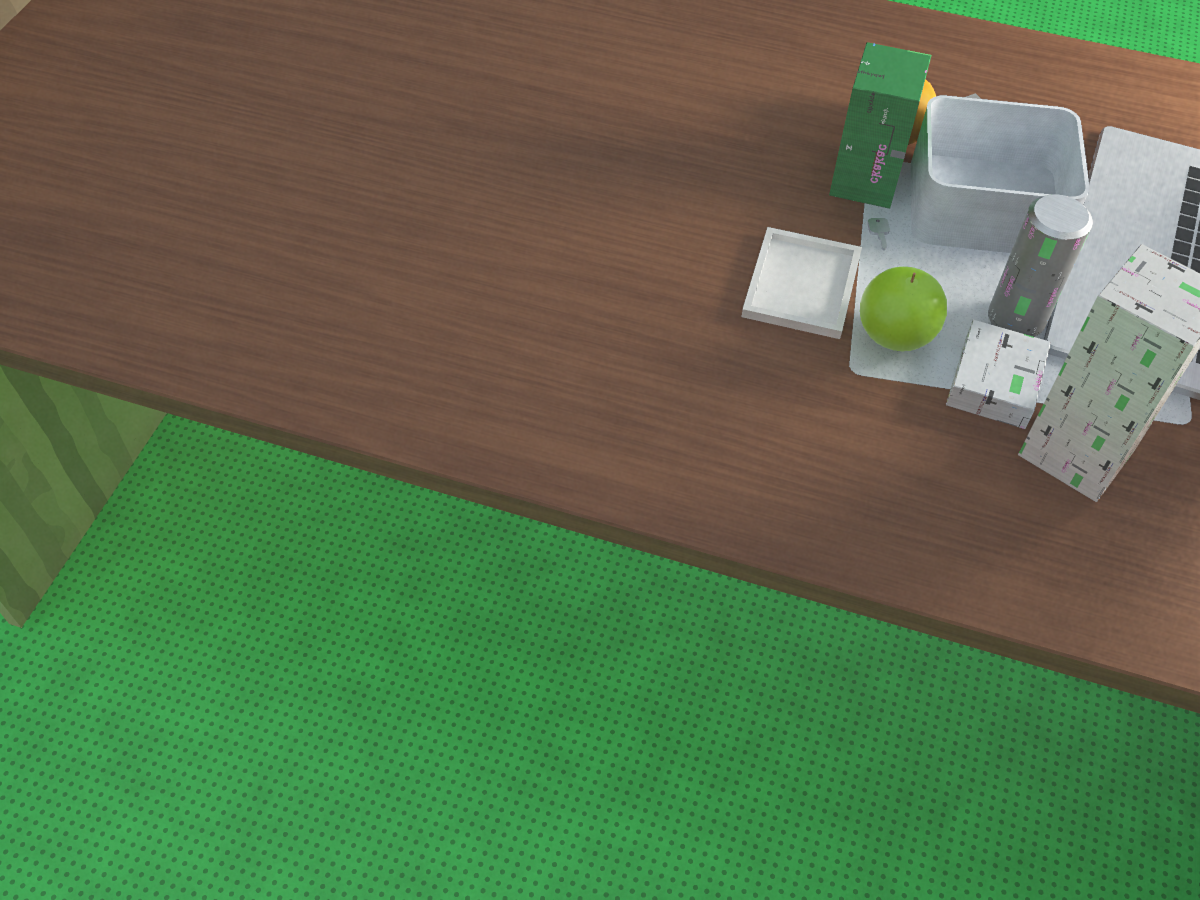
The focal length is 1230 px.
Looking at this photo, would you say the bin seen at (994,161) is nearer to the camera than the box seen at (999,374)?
no
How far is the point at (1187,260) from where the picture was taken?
116 cm
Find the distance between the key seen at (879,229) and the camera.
120 cm
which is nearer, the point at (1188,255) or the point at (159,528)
the point at (1188,255)
